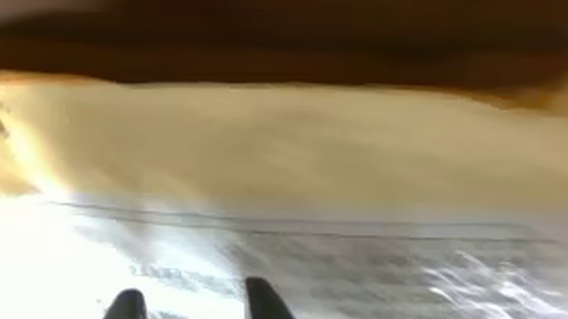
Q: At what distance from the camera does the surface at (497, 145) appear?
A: 13.4 cm
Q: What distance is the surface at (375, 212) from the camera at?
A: 13.5 cm
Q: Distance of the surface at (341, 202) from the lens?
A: 13.3 cm
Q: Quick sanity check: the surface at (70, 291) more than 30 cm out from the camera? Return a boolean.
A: False
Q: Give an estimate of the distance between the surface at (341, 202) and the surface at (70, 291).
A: 5.6 cm
